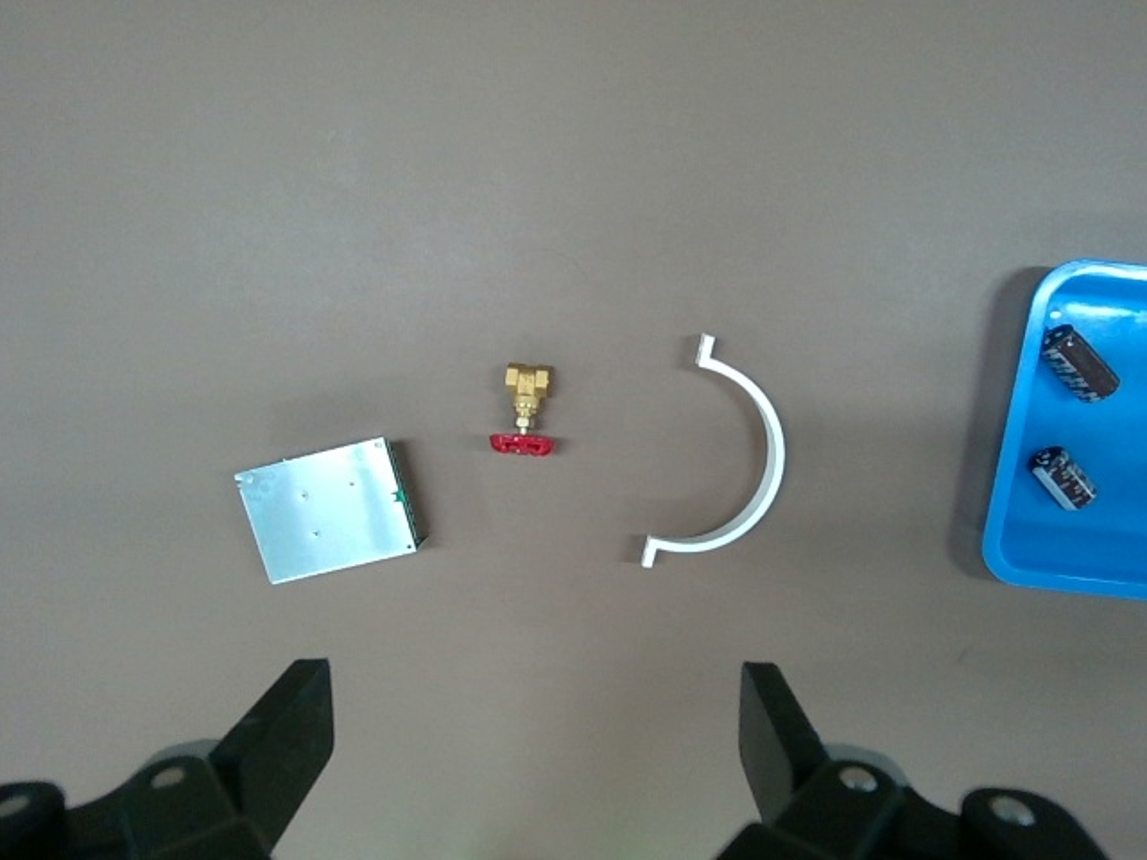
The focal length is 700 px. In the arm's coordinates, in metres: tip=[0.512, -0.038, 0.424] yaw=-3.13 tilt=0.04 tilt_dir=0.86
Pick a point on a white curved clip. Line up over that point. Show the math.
White curved clip: at (723, 536)
Where the gripper would land: (581, 451)
Error right in the picture ≈ 0.116 m
Error up in the picture ≈ -0.069 m
Picture right, in the arm's axes = (cos(yaw), sin(yaw)) = (cos(-3.13), sin(-3.13)) = (-1.000, -0.012)
Picture up, in the arm's axes = (-sin(yaw), cos(yaw)) = (0.012, -1.000)
Move = error right × picture right + error up × picture up = 0.116 × (-1.000, -0.012) + (-0.069) × (0.012, -1.000) = (-0.117, 0.068) m
Target = tip + move = (0.512, -0.038) + (-0.117, 0.068) = (0.395, 0.030) m
Length of the move = √((-0.117)² + 0.068²) = 0.135 m
Lined up to begin with (within 0.02 m)? 0.135 ≥ 0.02, so no
